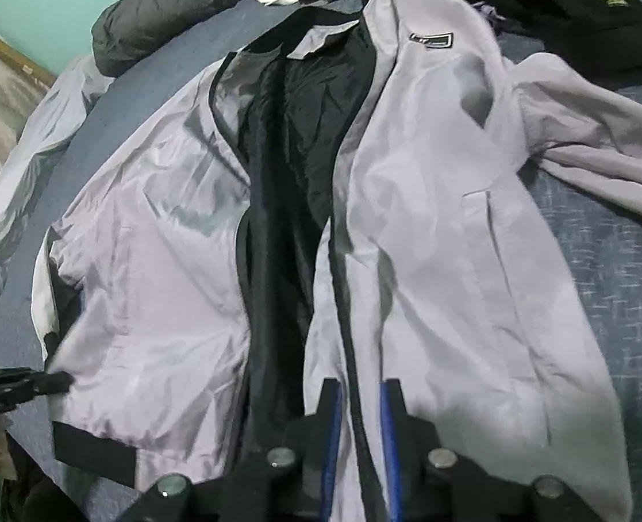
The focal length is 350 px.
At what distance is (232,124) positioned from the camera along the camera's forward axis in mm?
362

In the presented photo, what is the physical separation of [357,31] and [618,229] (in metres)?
0.377

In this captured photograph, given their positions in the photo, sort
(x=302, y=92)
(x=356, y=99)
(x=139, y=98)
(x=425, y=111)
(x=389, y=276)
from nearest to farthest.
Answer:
(x=389, y=276) < (x=425, y=111) < (x=356, y=99) < (x=302, y=92) < (x=139, y=98)

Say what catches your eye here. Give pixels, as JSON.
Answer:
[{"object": "crumpled dark grey quilt", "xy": [166, 9]}]

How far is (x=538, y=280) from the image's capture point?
160 millimetres

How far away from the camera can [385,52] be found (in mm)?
306

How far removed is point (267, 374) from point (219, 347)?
58 mm

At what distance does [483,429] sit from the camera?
0.449 ft

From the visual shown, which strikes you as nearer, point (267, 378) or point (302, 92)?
point (267, 378)

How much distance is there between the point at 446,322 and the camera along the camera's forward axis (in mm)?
168

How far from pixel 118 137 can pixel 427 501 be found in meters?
0.811

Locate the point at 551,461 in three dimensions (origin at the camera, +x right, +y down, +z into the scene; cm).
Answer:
(10.3, 8.9, 11.5)

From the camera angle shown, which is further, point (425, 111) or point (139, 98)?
point (139, 98)

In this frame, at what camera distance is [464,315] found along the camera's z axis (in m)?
0.167

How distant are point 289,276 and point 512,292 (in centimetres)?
14.4

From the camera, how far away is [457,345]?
0.161 meters

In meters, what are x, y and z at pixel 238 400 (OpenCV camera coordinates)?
(-0.059, 0.094, 0.226)

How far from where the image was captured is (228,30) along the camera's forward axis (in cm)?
65.0
